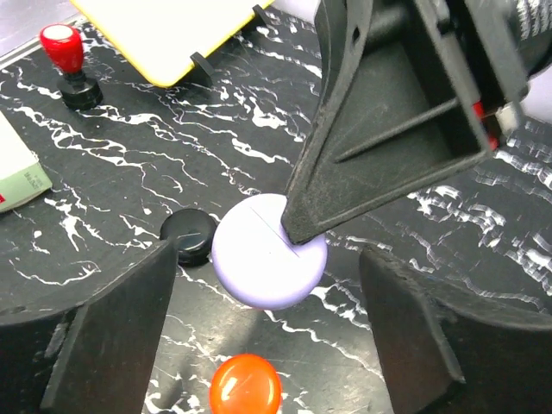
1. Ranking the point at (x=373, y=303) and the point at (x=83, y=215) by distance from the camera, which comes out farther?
The point at (x=83, y=215).
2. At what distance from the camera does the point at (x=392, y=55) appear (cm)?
13.2 cm.
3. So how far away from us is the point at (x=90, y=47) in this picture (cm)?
42.5 cm.
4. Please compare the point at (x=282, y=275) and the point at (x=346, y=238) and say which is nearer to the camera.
The point at (x=282, y=275).
